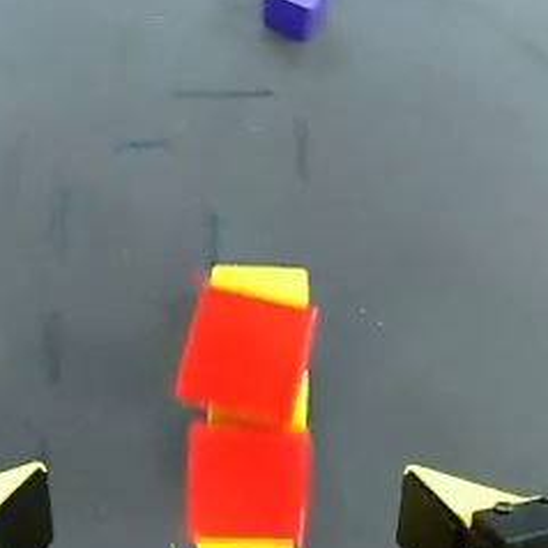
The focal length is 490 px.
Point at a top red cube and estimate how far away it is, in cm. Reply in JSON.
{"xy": [242, 364], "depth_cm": 11.6}
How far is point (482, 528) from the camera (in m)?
0.070
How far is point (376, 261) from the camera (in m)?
0.240
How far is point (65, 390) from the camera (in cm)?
23.4
